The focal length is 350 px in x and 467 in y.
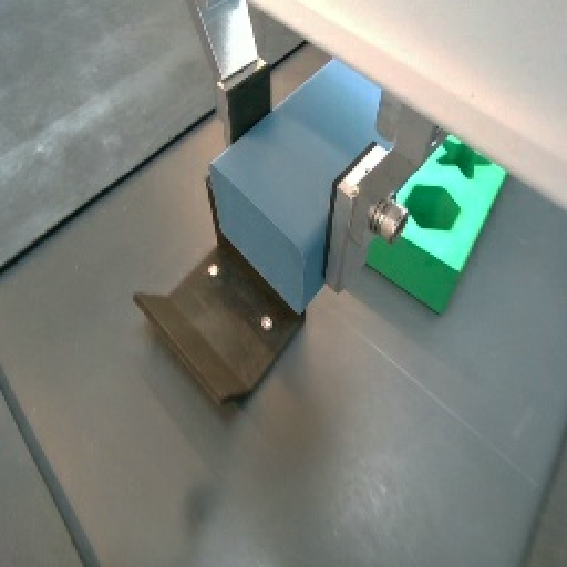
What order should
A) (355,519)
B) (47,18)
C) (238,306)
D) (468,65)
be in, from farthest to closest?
(47,18) > (238,306) > (355,519) > (468,65)

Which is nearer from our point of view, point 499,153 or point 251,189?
point 499,153

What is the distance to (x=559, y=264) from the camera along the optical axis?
0.350 metres

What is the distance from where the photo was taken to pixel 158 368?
318 millimetres

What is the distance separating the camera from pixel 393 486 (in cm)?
26.0

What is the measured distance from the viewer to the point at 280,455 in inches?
10.84

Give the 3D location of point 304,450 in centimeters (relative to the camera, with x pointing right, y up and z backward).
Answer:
(2.2, -10.1, -27.6)

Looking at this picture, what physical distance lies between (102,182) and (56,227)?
67 millimetres

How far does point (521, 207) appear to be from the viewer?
39.2 cm

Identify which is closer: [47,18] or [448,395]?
[448,395]

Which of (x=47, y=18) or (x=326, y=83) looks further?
(x=47, y=18)

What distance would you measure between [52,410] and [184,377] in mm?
118

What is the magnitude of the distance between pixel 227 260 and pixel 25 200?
24.5 centimetres

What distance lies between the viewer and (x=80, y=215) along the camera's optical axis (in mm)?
423

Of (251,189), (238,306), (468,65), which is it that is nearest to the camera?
(468,65)

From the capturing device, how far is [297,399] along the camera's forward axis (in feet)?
0.975

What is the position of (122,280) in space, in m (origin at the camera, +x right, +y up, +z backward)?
(-0.166, 0.003, -0.371)

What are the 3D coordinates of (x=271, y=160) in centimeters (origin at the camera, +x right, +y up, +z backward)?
(-0.2, 3.5, -13.1)

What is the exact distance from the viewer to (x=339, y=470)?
26.7 centimetres

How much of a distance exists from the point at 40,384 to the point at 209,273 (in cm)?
17.2

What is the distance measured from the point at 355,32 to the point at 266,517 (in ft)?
0.817

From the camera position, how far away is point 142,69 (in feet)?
1.538

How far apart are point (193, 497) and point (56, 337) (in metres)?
0.192
